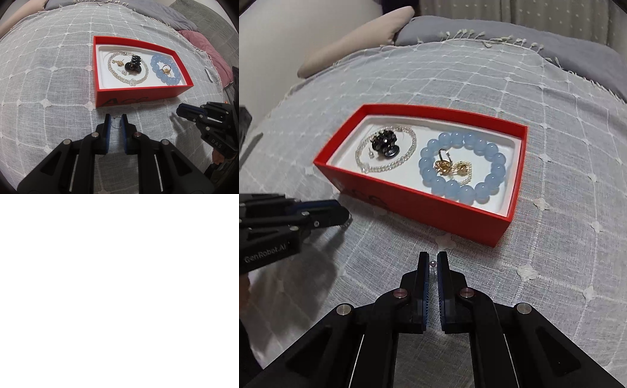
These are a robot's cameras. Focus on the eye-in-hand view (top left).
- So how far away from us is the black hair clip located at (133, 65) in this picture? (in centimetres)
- About 12 cm
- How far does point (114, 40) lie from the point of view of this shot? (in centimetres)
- About 13 cm
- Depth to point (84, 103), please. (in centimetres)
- About 13 cm
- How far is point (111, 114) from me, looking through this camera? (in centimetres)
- About 13 cm
